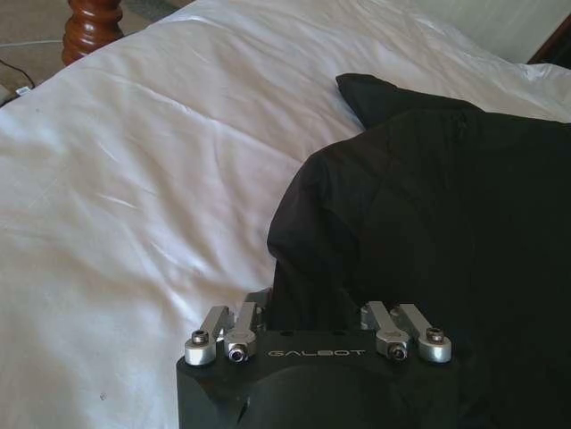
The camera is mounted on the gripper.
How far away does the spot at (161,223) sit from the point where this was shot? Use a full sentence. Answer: In this image, the depth of the spot at (161,223) is roughly 22.4 cm.
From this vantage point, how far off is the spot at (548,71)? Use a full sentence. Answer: The spot at (548,71) appears at a camera distance of 144.5 cm.
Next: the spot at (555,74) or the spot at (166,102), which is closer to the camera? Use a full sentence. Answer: Weighing the spot at (555,74) against the spot at (166,102) for camera distance, the nearer is the spot at (166,102).
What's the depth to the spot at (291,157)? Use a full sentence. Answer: From the viewpoint of this photo, the spot at (291,157) is 32.5 cm away.
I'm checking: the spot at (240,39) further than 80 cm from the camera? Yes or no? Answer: No
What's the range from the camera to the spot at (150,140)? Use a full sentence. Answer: The photo places the spot at (150,140) at a depth of 26.3 cm.
